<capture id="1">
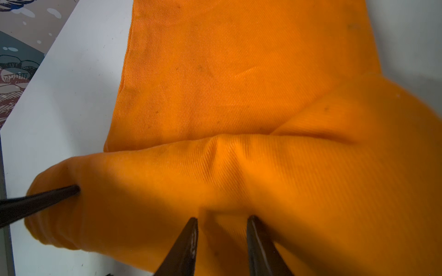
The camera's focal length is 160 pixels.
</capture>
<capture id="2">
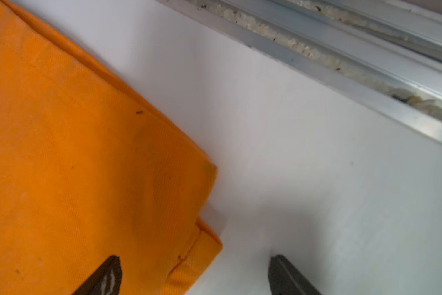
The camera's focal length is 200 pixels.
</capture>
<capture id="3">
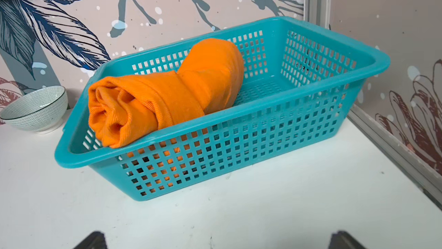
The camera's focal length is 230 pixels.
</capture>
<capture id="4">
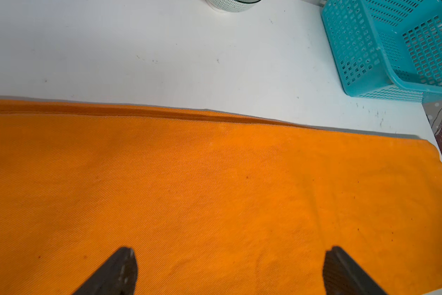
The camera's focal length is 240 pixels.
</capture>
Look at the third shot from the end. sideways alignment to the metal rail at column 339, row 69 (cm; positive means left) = -8
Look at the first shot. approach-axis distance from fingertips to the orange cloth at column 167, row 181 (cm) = 2
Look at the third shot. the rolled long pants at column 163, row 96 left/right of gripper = left
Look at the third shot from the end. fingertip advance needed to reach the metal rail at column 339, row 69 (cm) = 6
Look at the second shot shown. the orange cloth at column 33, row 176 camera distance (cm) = 14
